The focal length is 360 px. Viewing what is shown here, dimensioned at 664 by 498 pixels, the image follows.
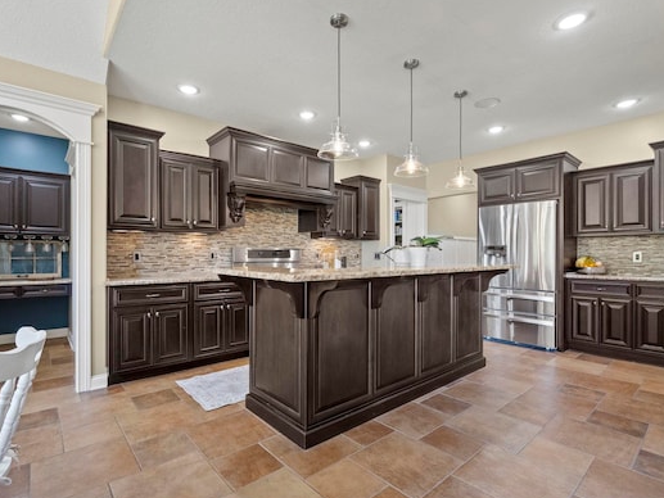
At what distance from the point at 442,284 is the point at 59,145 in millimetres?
5376

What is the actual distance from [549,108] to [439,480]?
13.9 ft

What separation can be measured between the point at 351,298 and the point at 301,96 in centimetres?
251

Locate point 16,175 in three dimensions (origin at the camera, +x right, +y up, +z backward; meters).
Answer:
(-4.03, 0.94, -4.46)

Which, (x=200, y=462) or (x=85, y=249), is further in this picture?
(x=85, y=249)

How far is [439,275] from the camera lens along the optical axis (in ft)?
10.6

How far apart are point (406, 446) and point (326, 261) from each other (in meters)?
1.91

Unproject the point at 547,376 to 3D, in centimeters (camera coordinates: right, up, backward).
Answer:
(210, -125, -356)

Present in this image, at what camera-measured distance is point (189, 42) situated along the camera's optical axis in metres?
2.89

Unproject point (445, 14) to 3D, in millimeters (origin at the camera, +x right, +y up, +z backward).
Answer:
(801, 1668, -2629)

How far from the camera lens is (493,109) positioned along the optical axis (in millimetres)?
4347

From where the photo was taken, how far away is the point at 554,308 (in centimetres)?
459

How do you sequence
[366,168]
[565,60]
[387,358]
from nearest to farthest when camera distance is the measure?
[387,358], [565,60], [366,168]

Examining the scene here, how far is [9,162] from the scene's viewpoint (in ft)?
15.0

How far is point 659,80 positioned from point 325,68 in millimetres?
3253

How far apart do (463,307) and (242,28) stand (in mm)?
3113

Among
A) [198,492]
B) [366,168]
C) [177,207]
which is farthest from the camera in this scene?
[366,168]

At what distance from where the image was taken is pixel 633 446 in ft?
7.45

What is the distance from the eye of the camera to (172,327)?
3.52 meters

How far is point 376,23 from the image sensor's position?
271cm

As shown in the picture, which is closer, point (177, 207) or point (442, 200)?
point (177, 207)

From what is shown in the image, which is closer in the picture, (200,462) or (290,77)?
(200,462)

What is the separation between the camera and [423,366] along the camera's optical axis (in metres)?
3.09
